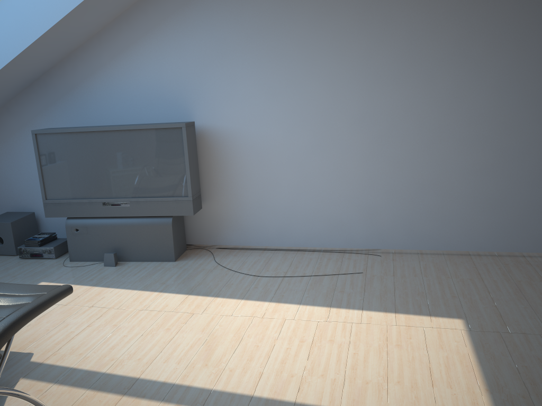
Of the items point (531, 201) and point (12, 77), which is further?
point (12, 77)

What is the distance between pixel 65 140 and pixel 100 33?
1.24 meters

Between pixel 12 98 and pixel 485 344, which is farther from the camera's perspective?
pixel 12 98

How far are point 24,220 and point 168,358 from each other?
3.43m

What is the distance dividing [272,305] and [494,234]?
238cm

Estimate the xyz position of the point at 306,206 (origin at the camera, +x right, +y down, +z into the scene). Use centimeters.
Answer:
(38, 4, 500)

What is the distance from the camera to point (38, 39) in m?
4.55

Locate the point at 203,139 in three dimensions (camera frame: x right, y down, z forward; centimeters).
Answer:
(-73, -69, 510)

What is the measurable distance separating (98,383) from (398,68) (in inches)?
144

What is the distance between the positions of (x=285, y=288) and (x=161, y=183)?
5.71ft

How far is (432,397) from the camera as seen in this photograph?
2.58 metres

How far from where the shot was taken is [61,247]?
17.7 ft

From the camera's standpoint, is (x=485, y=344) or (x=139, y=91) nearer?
(x=485, y=344)

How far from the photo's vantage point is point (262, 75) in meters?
4.79

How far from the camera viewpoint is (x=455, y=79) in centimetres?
439

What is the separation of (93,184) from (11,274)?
1.25 metres

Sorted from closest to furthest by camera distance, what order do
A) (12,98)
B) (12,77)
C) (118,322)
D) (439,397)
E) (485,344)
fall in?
1. (439,397)
2. (485,344)
3. (118,322)
4. (12,77)
5. (12,98)

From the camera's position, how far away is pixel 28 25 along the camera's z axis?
451 cm

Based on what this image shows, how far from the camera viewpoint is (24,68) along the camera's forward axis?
4955mm

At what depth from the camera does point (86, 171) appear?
4957mm

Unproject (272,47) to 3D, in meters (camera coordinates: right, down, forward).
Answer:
(0.01, -1.56, 4.70)

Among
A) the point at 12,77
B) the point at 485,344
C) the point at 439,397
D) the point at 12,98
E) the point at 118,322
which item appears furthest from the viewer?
the point at 12,98

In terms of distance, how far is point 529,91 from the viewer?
427 cm
